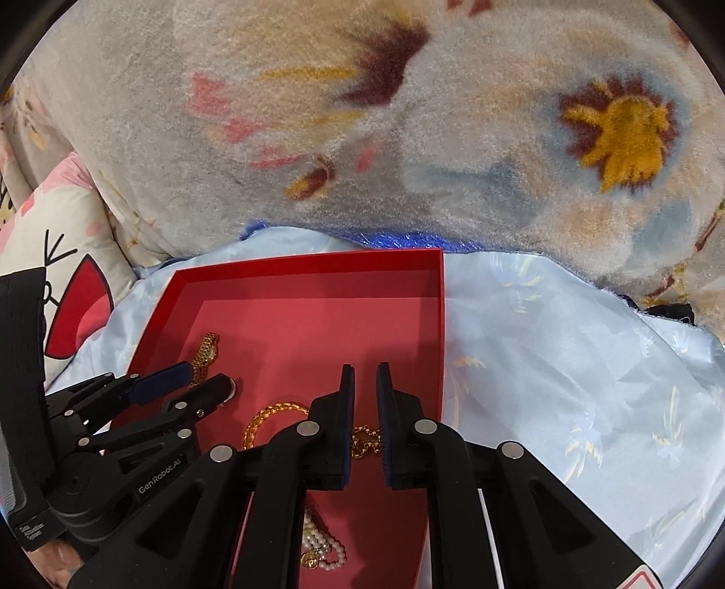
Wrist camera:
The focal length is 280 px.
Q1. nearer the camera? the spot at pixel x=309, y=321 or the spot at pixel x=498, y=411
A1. the spot at pixel x=498, y=411

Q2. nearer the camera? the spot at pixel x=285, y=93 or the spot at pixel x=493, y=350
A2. the spot at pixel x=285, y=93

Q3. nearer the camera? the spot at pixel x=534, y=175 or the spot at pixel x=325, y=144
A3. the spot at pixel x=534, y=175

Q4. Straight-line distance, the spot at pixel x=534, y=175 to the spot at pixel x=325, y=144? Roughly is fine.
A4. 12 cm

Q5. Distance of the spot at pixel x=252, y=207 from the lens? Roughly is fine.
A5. 23 cm

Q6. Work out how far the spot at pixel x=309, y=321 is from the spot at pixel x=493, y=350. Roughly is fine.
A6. 13 cm

